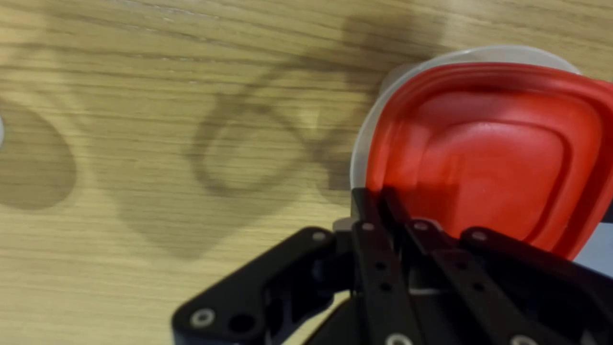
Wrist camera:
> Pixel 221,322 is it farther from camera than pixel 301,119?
no
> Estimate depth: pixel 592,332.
approximately 90 mm
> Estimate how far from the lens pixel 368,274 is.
approximately 93 mm
